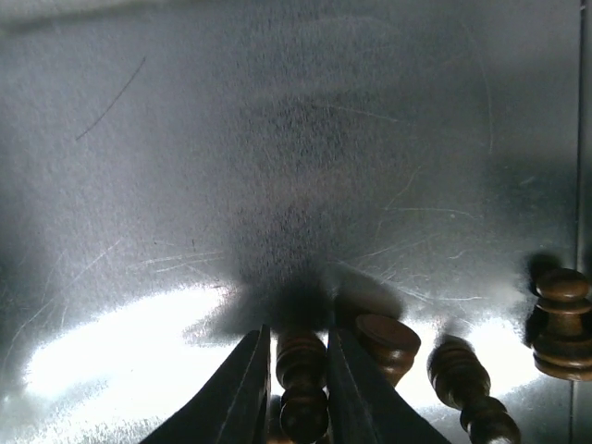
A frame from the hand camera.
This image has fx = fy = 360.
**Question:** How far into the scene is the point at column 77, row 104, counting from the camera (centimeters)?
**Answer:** 9.0 cm

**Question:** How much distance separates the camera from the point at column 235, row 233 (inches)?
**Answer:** 3.9 in

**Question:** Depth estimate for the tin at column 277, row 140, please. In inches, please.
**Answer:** 3.7 in

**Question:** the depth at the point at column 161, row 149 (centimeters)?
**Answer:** 9.3 cm

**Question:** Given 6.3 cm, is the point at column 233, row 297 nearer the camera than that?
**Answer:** no

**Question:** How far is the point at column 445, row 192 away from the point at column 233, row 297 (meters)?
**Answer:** 0.064 m

